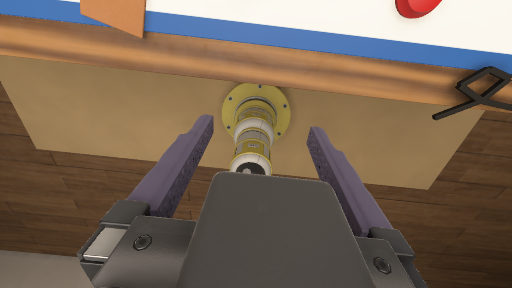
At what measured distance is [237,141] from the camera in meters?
0.856

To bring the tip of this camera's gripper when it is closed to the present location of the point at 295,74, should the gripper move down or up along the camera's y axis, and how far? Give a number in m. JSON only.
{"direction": "up", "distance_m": 0.111}

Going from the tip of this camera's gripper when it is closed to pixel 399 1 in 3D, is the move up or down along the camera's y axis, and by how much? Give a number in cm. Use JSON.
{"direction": "up", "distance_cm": 19.1}

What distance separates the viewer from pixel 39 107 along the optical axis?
1.261 meters

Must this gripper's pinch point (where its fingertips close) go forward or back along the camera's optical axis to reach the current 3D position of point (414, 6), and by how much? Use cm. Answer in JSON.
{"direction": "forward", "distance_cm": 10.6}

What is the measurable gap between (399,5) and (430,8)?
0.129 ft

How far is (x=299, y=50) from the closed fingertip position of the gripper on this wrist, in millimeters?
227

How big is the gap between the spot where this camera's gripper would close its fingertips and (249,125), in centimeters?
74.3

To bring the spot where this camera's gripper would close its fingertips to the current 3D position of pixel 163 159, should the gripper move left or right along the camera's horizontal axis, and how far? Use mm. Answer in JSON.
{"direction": "left", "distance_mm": 53}

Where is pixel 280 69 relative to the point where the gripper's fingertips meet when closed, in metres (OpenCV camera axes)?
(0.038, -0.118, 0.177)

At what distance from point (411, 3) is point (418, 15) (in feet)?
0.088

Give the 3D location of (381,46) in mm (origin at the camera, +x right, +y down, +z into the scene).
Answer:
(202, -157, 317)

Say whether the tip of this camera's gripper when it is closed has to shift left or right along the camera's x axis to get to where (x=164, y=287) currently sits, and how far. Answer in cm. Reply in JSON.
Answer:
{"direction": "left", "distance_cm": 2.6}

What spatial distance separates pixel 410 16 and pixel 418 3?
19mm

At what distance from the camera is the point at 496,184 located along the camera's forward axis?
1.445m

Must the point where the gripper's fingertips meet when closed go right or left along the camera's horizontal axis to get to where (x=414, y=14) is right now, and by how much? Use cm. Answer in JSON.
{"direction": "right", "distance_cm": 22.5}

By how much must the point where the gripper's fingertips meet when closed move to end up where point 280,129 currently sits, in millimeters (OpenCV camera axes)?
(149, -79, 1066)

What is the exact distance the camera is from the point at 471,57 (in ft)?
1.051

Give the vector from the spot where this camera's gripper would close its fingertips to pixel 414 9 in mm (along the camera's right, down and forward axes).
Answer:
(218, -177, 109)

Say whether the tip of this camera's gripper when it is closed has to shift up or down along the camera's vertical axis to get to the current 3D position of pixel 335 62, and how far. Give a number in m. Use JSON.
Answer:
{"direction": "up", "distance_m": 0.127}
